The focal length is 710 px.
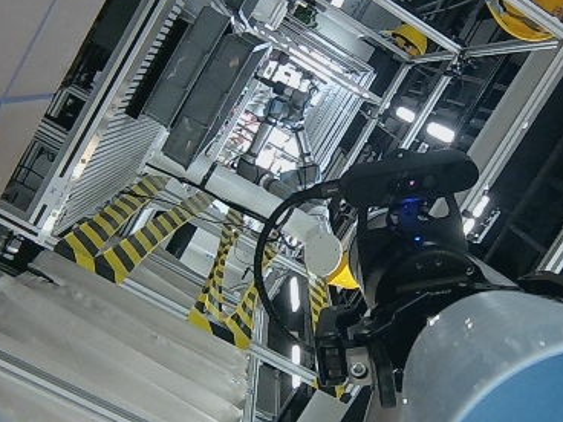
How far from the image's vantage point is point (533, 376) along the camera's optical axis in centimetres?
20.1

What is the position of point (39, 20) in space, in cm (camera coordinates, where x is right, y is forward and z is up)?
(-31.6, 97.7, 25.0)

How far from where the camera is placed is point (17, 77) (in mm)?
1023

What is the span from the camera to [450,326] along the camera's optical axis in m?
0.18

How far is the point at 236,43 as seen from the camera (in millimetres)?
2073

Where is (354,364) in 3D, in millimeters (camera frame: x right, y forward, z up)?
(34, 333, -73)

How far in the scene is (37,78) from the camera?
1108 millimetres

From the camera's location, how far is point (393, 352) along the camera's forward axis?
36.2 cm

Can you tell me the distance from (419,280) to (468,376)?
255mm

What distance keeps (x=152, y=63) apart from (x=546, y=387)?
6.425ft

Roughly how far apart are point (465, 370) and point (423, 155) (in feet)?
0.94

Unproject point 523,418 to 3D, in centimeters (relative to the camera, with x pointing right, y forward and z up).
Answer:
(7.1, 20.2, -6.1)

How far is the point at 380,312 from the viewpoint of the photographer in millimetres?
362

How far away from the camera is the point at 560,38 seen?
1.80 m

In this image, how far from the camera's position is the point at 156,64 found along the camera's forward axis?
2.07 m

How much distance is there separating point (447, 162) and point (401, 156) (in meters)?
0.03
